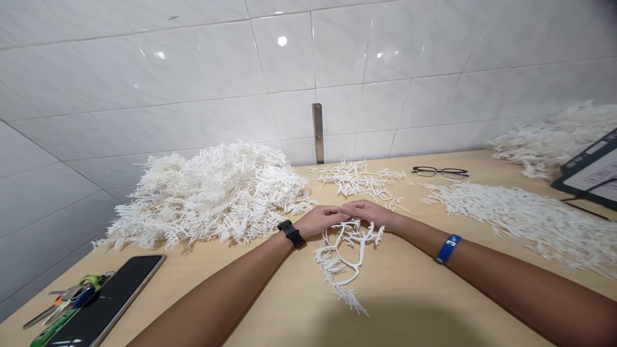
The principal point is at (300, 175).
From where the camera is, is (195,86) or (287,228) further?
(195,86)

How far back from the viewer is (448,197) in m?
0.404

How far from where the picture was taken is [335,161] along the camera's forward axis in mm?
688

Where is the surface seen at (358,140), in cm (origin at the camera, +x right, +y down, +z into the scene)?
(23.4, -18.8, 62.2)

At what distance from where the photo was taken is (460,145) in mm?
653

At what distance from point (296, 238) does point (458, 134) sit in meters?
0.803

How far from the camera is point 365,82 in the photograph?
47.3cm

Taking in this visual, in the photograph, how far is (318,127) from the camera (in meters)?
0.559

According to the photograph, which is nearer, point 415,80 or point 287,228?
point 287,228

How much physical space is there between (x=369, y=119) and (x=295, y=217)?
1.688 ft

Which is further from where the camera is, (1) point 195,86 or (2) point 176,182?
(1) point 195,86

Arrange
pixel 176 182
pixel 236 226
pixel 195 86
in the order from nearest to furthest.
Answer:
1. pixel 236 226
2. pixel 176 182
3. pixel 195 86

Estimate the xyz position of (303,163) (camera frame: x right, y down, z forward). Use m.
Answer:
(0.010, -0.071, 0.670)

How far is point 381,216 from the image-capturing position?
0.294 m

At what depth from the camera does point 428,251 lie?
277 mm

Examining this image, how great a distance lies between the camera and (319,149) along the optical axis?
630 millimetres

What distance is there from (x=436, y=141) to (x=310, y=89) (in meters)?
0.578

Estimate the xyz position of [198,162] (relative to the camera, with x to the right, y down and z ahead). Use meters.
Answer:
(-0.230, -0.041, 0.342)

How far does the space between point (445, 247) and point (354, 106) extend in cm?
54.9

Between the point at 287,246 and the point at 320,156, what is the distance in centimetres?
48.0

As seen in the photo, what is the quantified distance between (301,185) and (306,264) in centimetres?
23.1

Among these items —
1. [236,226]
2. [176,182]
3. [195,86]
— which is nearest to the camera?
[236,226]

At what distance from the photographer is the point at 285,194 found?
40.3cm
